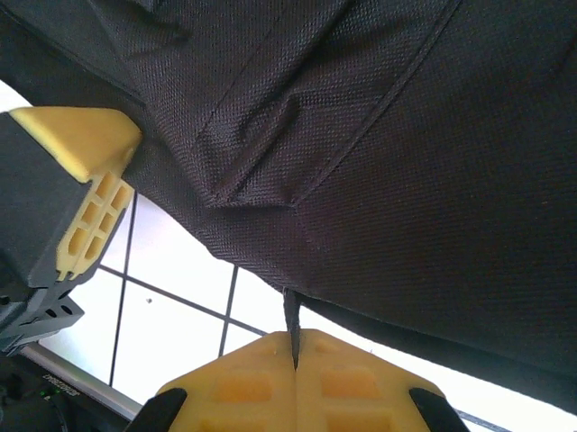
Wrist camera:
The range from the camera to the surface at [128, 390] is 290 mm.
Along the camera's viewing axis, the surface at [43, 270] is 115 mm out.
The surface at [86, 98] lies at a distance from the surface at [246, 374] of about 137 mm.
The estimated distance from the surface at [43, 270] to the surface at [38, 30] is 112 mm.
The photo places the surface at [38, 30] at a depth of 155 mm.
